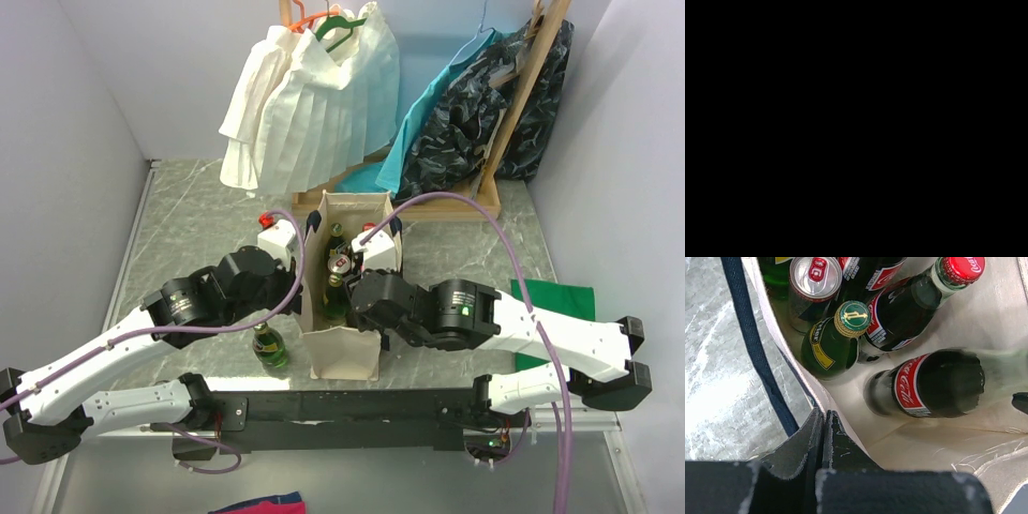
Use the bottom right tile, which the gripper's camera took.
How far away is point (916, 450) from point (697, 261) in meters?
0.372

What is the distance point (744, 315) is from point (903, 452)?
275mm

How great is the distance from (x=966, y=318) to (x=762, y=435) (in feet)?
0.926

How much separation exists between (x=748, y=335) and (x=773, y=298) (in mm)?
69

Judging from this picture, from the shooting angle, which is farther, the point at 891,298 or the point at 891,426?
the point at 891,426

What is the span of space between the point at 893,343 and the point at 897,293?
0.055 meters

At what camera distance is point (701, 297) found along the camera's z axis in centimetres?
36.2

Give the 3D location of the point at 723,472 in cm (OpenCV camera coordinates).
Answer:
(-1.6, 1.0, 3.2)

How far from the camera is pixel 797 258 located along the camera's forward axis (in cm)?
26.5

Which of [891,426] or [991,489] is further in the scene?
[891,426]

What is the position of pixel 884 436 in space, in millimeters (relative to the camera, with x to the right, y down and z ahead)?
(37, 68, 378)

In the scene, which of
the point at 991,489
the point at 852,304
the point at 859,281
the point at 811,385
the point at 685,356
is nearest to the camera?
the point at 811,385

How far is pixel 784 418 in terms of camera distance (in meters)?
0.377

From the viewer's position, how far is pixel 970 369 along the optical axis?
209mm

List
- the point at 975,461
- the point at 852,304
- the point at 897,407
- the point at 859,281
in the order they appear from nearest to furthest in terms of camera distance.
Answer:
1. the point at 975,461
2. the point at 852,304
3. the point at 859,281
4. the point at 897,407

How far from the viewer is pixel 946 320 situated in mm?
286

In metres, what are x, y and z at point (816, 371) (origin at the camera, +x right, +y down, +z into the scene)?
(-0.045, -0.016, 0.311)

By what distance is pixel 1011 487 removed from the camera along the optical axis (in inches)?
6.20

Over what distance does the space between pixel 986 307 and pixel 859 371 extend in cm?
20.5

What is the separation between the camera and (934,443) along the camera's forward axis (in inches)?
10.25

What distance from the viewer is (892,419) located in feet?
1.272

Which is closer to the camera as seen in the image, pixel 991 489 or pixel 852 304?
pixel 991 489

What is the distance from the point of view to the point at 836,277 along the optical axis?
27.2 centimetres
